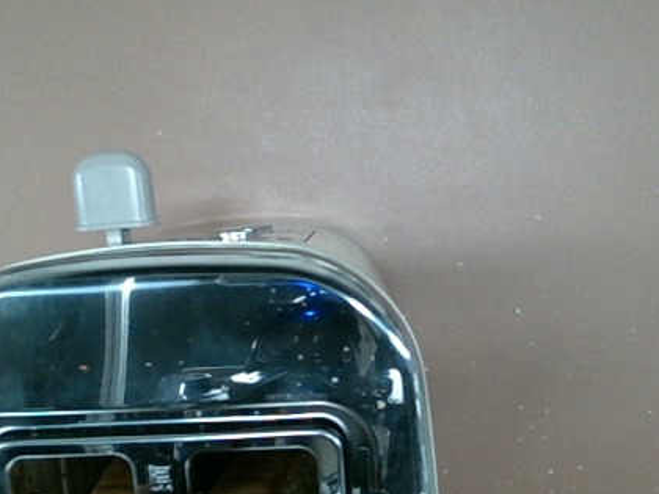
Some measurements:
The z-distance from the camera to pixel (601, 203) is 339 millimetres.
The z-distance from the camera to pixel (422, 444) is 164 millimetres.
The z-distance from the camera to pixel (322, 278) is 157 millimetres.
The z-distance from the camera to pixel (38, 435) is 159 millimetres.
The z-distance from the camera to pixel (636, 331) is 344 millimetres.
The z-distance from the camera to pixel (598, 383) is 346 millimetres.
